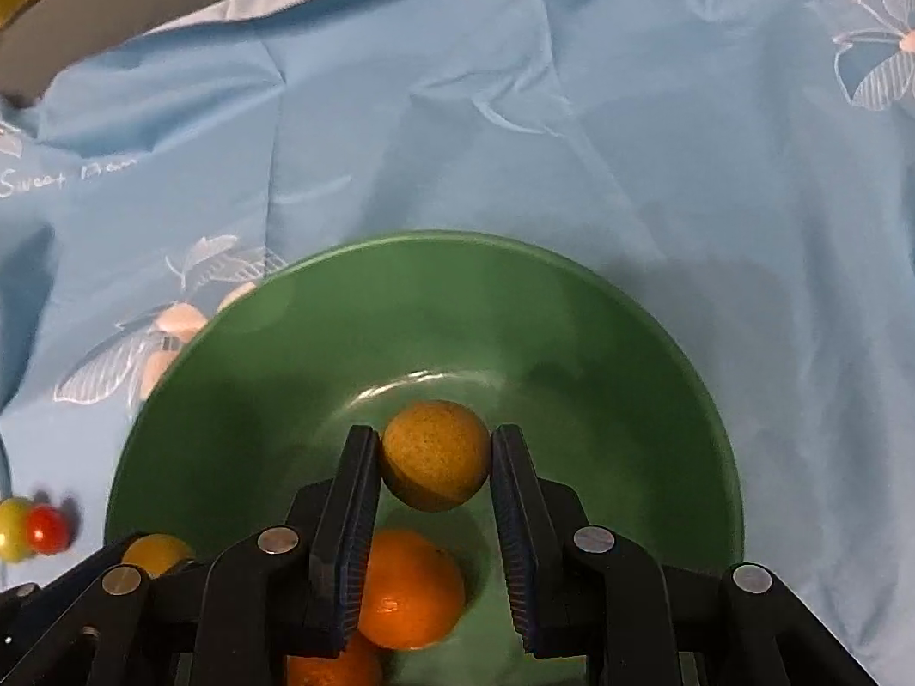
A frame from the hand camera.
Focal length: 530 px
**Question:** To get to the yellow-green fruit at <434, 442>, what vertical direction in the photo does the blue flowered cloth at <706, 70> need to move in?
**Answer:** down

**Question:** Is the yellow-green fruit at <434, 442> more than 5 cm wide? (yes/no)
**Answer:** No.

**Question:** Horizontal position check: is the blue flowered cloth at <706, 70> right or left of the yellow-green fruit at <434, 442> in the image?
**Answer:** right

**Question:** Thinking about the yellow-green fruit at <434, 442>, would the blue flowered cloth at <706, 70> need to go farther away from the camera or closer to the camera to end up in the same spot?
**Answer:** closer

